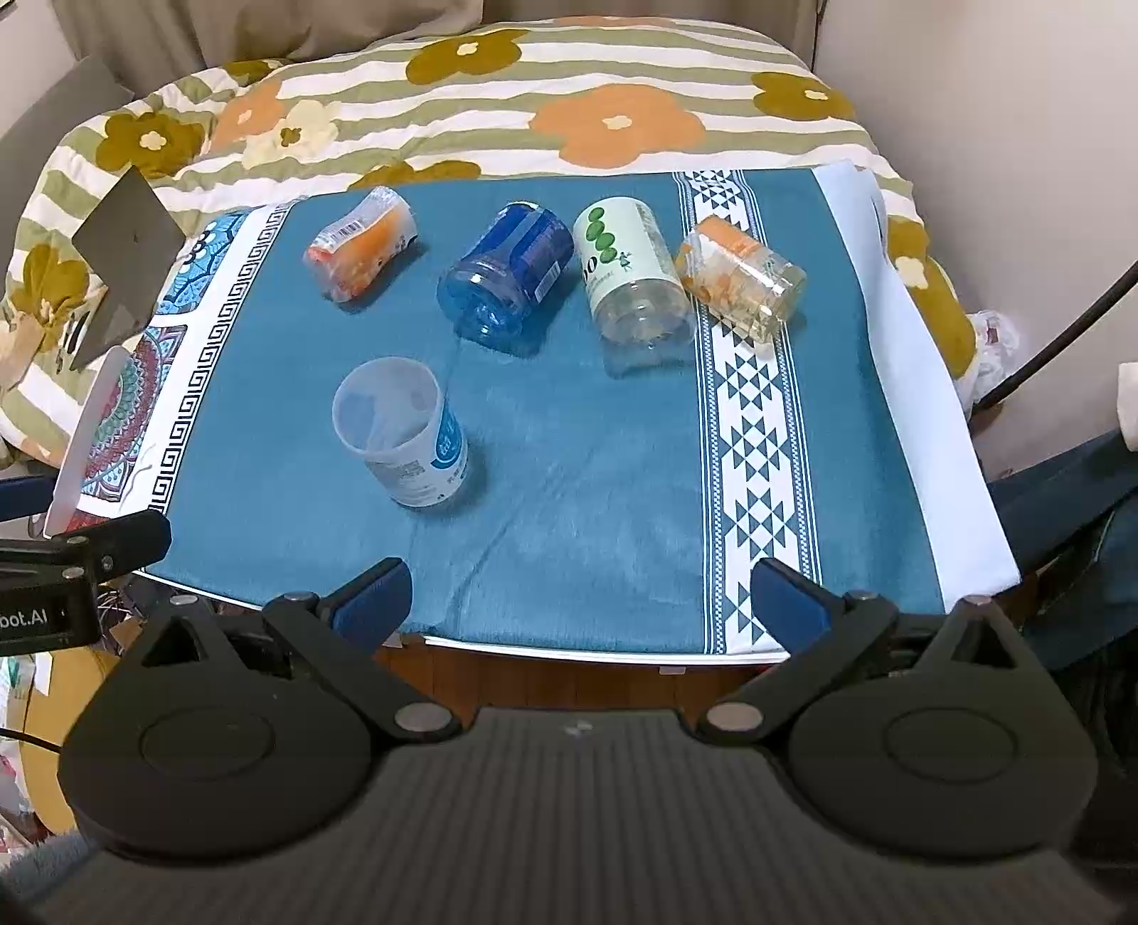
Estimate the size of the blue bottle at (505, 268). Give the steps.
True span ≈ 10.4 cm
Opposite edges: (476, 342), (531, 203)
Span in the image = √((531 − 476)² + (342 − 203)²) = 149 px
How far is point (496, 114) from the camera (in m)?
0.83
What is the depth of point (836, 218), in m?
0.41
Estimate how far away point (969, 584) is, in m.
0.21
